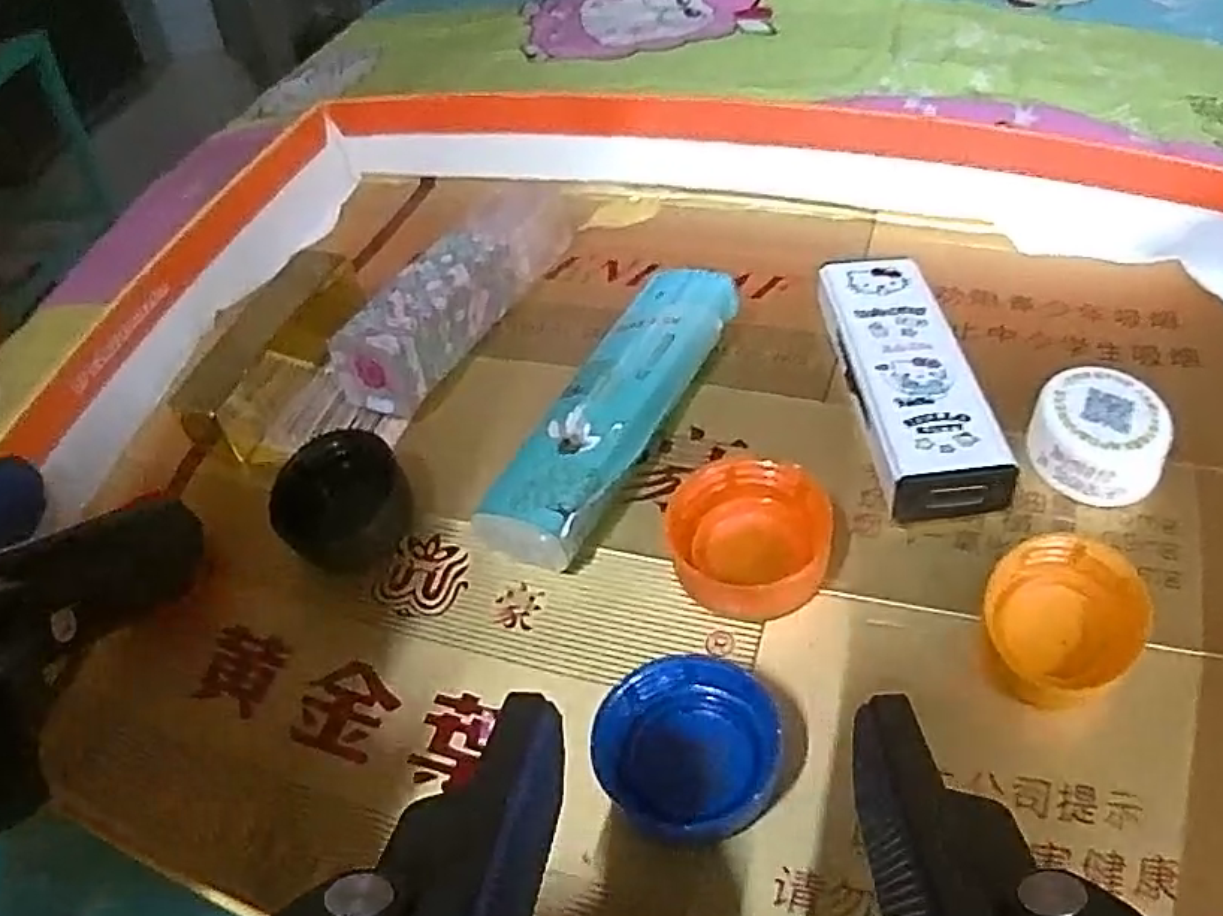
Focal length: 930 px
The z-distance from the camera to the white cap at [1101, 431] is 6.8 in.
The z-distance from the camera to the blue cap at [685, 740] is 5.7 in.
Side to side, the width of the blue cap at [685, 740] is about 1.2 in.
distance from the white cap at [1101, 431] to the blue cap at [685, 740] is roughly 4.0 in
